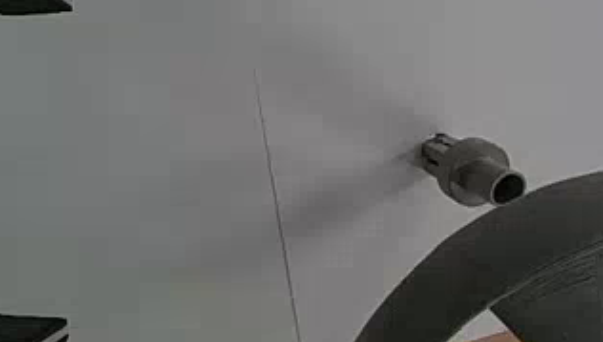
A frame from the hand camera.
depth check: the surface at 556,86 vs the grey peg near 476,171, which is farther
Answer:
surface at 556,86
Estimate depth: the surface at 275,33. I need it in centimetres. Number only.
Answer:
41.2
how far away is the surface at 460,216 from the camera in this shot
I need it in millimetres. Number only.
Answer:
531
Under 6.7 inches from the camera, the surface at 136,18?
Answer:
No.
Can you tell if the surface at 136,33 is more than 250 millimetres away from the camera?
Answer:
Yes.
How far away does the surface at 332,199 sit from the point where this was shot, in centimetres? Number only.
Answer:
47.6
